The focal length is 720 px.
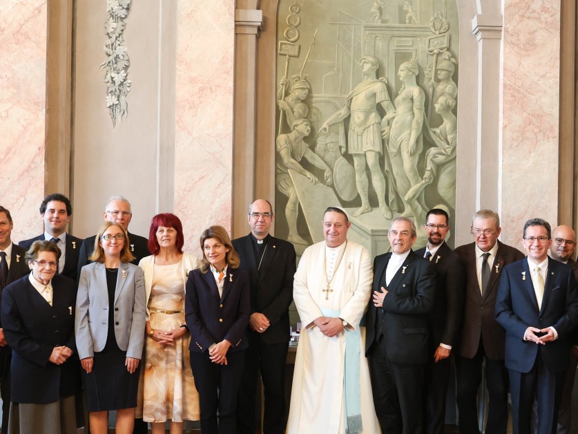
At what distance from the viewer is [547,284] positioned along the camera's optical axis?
436 centimetres

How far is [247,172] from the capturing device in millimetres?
6101

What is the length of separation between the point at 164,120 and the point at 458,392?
323 cm

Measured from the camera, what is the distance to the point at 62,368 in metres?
4.32

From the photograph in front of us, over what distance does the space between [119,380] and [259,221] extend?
138 centimetres

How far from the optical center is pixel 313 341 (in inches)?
187

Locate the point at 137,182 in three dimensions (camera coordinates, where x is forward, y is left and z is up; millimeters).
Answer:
(6131, 1257, 285)

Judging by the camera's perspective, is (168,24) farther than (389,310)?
Yes

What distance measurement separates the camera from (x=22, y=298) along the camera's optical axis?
13.8 ft

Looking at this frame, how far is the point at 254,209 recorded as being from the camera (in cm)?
495

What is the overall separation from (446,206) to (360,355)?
6.46ft

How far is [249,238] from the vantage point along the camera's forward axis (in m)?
5.03

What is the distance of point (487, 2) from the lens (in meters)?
6.11

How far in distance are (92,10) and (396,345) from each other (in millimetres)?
3819

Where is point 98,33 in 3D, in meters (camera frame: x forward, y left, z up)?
(6.22, 1.58, 1.52)

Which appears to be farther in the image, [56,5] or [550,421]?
[56,5]

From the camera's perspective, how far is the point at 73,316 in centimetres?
434

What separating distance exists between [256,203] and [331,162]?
1.40 metres

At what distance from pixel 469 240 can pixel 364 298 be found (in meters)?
1.72

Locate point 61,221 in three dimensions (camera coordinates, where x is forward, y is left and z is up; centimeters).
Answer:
(477, 146, -3)

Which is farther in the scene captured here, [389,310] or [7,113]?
[7,113]
